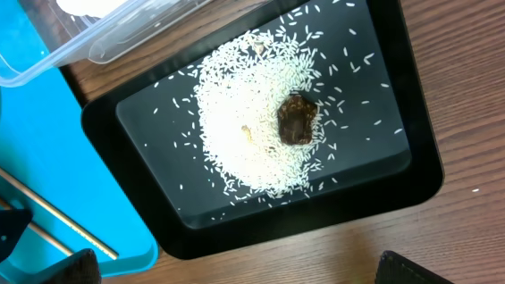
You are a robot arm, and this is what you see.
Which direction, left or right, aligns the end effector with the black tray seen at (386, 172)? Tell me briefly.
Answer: From what I can see, right.
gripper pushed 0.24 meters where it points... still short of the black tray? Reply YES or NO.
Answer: NO
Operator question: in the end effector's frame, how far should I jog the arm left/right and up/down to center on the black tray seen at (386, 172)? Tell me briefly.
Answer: Go 0.137 meters to the right and 0.050 meters down.
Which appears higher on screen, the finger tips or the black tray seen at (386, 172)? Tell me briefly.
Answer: The black tray seen at (386, 172) is higher in the image.
